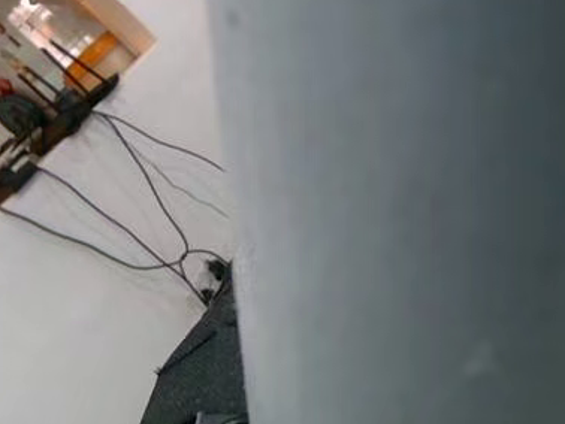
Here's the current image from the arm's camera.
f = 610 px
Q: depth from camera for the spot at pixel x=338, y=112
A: approx. 1.7 inches
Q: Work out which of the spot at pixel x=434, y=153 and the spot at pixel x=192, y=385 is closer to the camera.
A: the spot at pixel x=434, y=153
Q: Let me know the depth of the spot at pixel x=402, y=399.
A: approx. 2.1 inches
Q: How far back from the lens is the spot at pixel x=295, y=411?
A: approx. 2.3 inches
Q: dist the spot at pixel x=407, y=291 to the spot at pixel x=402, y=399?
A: approx. 0.4 inches
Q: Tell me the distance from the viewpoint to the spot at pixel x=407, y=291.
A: approx. 1.9 inches
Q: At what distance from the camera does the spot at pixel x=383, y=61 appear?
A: approx. 1.6 inches
